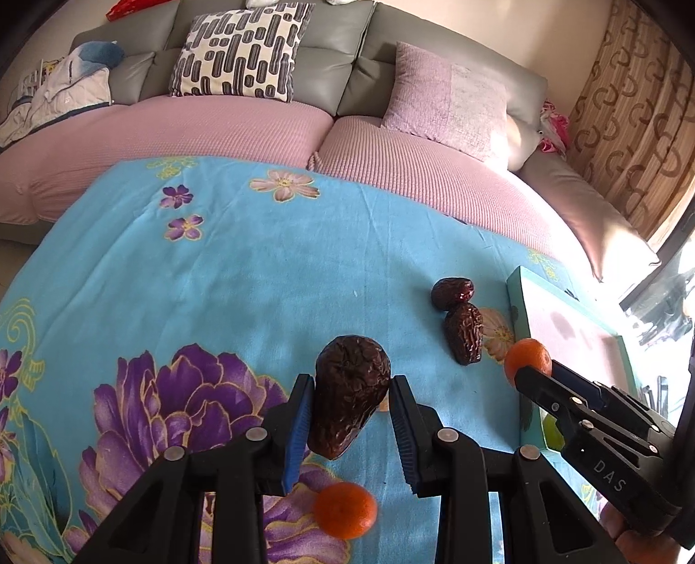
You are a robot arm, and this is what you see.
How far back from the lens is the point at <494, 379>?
22.1 cm
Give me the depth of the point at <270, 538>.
10.2 cm
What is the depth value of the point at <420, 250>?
31.5 cm
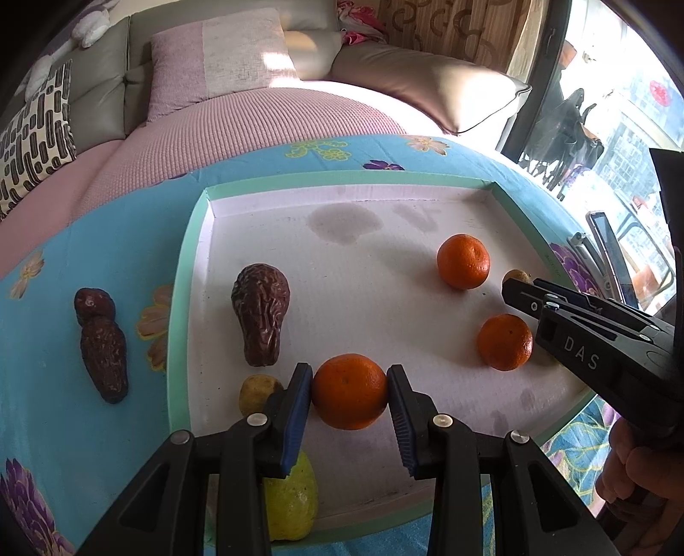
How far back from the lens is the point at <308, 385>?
10.7 cm
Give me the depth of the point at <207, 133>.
30.6 cm
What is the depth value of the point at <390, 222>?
21.1 cm
